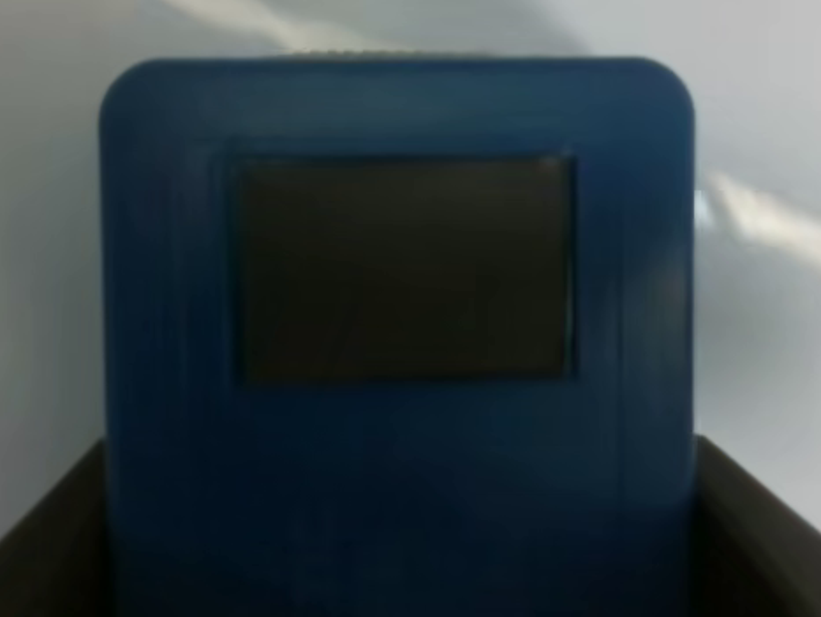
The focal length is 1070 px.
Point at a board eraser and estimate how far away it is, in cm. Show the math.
Position in the image: (399, 379)
Edges: (108, 377), (691, 377)
Size in the image = 691 - 108 = 583 px
Actual size ≈ 5.3 cm
Depth = focal length · actual size / size in the image = 1070 · 5.3 / 583 = 9.7 cm
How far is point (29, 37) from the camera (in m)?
0.147
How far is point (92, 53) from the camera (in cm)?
14.7
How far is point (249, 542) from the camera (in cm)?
9.6
